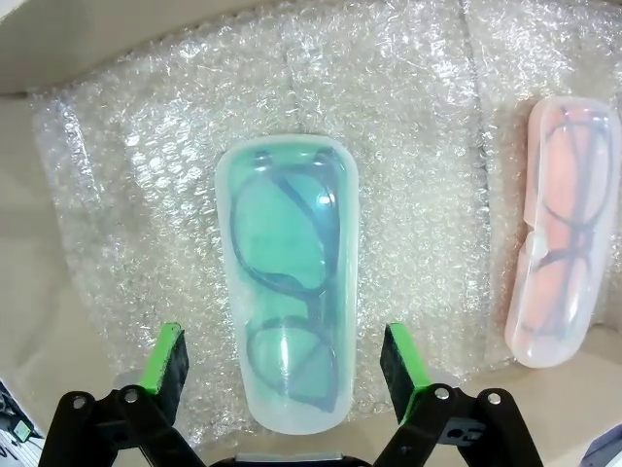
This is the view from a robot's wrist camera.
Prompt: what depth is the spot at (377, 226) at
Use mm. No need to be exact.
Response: 175 mm

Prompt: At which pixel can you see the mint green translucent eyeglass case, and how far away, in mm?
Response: (287, 244), 152 mm

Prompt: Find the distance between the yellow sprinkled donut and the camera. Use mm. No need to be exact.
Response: I don't see the yellow sprinkled donut anywhere in the frame.

